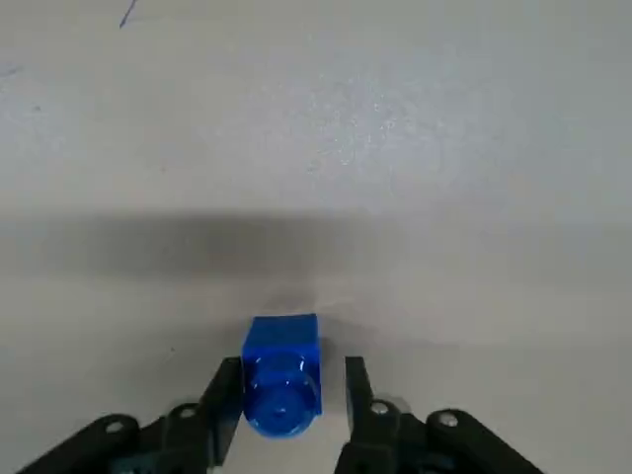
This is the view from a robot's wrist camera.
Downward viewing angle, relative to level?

83°

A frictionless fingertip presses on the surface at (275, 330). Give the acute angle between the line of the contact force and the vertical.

90°

